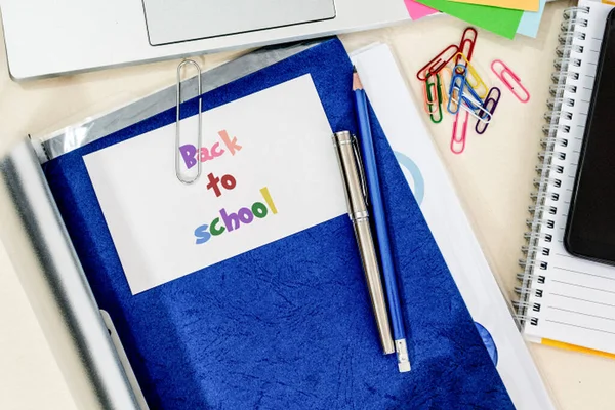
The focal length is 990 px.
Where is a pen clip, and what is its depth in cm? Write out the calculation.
Position in the image: (361, 169)
Endpoints: (354, 135), (368, 205)
Span in pixels = √((368 - 354)² + (205 - 135)²) = 71 px
Physical span ≈ 4.4 cm
Distance from the camera = focal length · physical span / span in pixels = 990 · 4.4 / 71 = 61.4 cm
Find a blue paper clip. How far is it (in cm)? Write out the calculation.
Position in the image: (456, 88)
Endpoints: (451, 113), (461, 66)
Span in pixels = √((461 - 451)² + (113 - 66)²) = 48 px
Physical span ≈ 3.0 cm
Distance from the camera = focal length · physical span / span in pixels = 990 · 3.0 / 48 = 61.9 cm
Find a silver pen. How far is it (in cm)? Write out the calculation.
Position in the image: (362, 230)
Endpoints: (343, 131), (388, 353)
Span in pixels = √((388 - 343)² + (353 - 131)²) = 227 px
Physical span ≈ 13.7 cm
Distance from the camera = focal length · physical span / span in pixels = 990 · 13.7 / 227 = 59.7 cm
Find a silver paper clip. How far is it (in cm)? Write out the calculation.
Position in the image: (178, 121)
Endpoints: (186, 183), (190, 59)
Span in pixels = √((190 - 186)² + (183 - 59)²) = 124 px
Physical span ≈ 7.5 cm
Distance from the camera = focal length · physical span / span in pixels = 990 · 7.5 / 124 = 59.9 cm
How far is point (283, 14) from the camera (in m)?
0.598
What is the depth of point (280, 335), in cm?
59.2
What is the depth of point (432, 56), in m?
0.624
